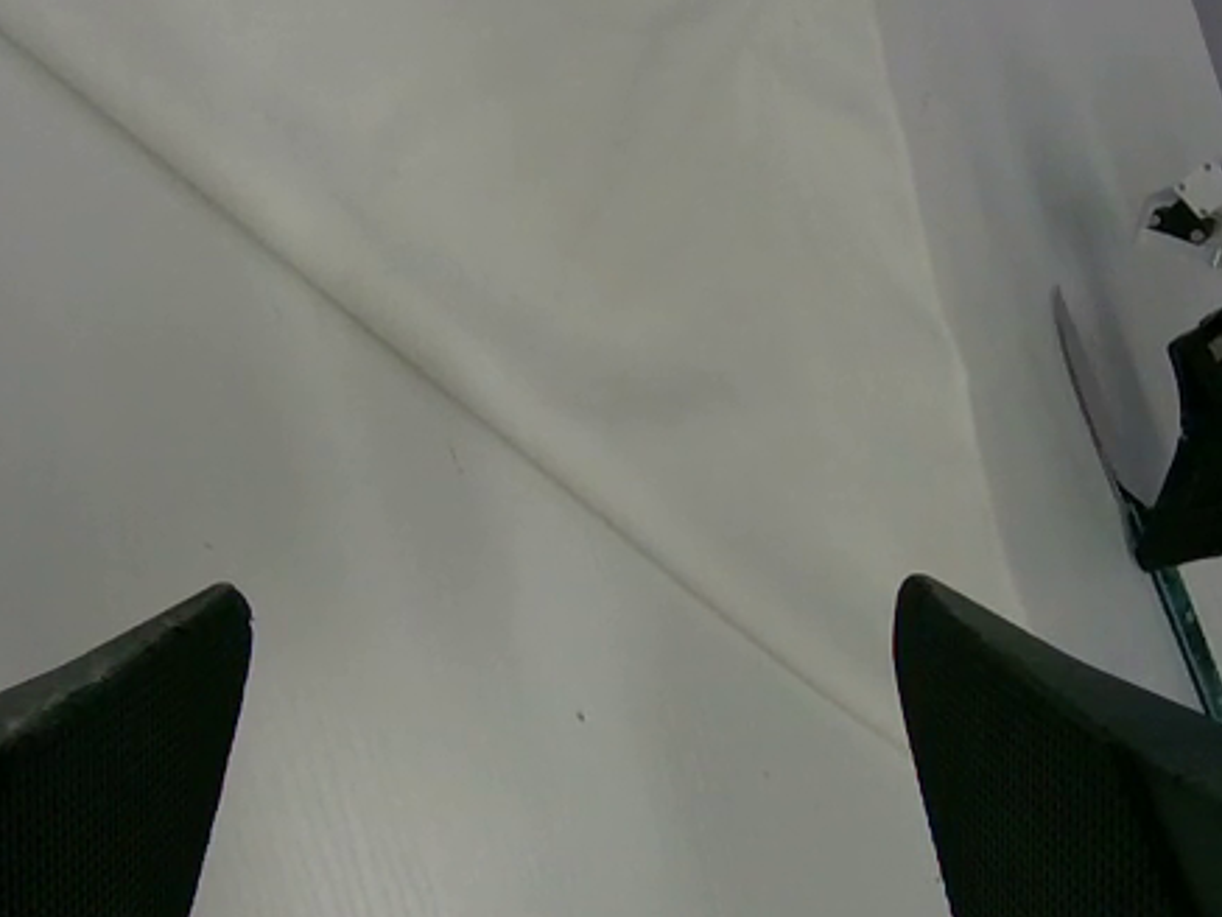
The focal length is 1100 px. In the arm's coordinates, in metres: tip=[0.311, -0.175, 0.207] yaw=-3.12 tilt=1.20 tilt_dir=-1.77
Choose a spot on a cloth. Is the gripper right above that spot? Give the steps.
Cloth: pixel (541, 88)
Going straight down, the gripper lands at: (228, 682)
Offset right in the picture ~ 0.096 m
Offset up in the picture ~ 0.221 m
Picture right, in the arm's axes = (cos(yaw), sin(yaw)) = (cos(-3.12), sin(-3.12)) = (-1.000, -0.022)
Picture up, in the arm's axes = (-sin(yaw), cos(yaw)) = (0.022, -1.000)
Move = offset right * picture right + offset up * picture up = 0.096 * (-1.000, -0.022) + 0.221 * (0.022, -1.000) = (-0.091, -0.223) m
New position = tip + move = (0.311, -0.175) + (-0.091, -0.223) = (0.220, -0.398) m
Distance to move = sqrt((-0.091)**2 + (-0.223)**2) = 0.241 m
Lined up (within 0.02 m)? 0.241 >= 0.02, so no
